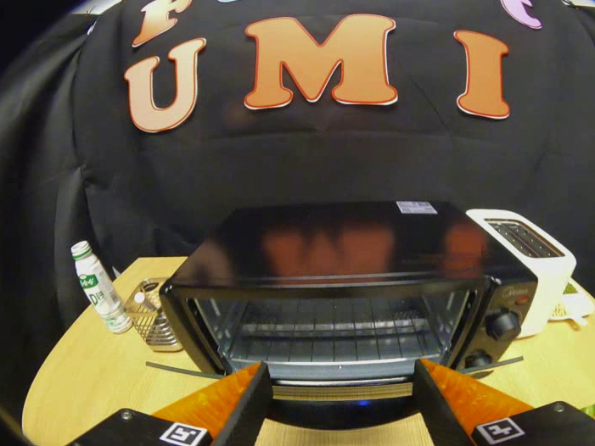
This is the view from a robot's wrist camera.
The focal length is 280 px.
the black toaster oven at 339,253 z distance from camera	0.243 m
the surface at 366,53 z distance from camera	0.508 m
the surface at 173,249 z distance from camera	0.839 m
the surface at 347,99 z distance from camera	0.564 m
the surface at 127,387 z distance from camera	0.264 m
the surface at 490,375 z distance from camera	0.230 m
